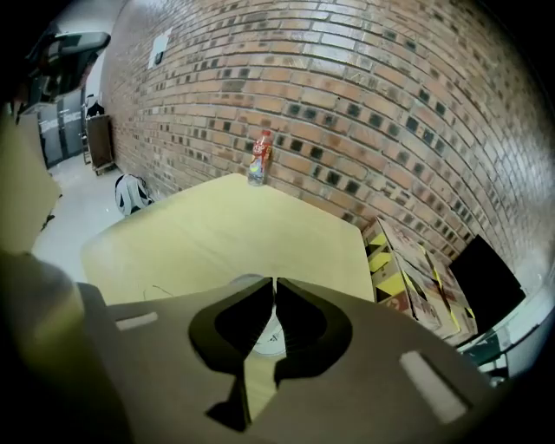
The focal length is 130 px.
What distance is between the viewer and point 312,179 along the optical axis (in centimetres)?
46.3

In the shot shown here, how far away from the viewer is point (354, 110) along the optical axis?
30.4 cm

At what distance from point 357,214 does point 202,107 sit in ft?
2.754

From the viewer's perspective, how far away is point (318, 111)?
345mm

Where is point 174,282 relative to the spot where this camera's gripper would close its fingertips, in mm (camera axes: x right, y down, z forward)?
(-152, 49, 53)

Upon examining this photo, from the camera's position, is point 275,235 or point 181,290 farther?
point 275,235

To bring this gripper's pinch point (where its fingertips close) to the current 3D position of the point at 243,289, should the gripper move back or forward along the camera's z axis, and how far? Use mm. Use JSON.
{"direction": "back", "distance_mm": 22}

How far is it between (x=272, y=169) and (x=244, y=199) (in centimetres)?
18.3

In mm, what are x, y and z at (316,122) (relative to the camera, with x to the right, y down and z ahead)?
(128, -310, 367)

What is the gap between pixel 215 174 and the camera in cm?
61.8

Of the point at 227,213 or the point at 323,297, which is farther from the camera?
the point at 227,213

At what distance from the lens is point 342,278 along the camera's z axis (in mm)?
256

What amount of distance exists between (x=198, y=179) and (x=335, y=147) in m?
0.717

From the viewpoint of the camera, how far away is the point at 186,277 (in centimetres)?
17.2

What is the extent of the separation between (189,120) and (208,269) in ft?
2.481

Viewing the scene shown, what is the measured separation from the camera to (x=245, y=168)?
54.2 cm

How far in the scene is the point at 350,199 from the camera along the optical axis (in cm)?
44.4

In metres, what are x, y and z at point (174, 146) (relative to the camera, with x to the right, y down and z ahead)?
(-0.639, -0.441, 0.630)

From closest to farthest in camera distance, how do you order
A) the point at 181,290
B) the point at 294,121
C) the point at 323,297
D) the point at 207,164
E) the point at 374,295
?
the point at 323,297 < the point at 181,290 < the point at 374,295 < the point at 294,121 < the point at 207,164

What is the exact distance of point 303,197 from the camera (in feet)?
1.674

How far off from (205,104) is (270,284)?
0.753 metres

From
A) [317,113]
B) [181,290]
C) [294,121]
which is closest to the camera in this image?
[181,290]

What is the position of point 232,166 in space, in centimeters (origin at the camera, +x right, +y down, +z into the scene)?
(-20.4, -23.3, 55.9)

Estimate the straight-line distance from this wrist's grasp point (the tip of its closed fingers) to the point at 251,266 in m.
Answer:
0.133

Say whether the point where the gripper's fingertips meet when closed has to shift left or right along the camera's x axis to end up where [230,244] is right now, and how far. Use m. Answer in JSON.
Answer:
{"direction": "left", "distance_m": 0.089}

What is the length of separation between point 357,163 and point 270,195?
1.061 ft

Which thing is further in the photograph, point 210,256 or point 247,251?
point 247,251
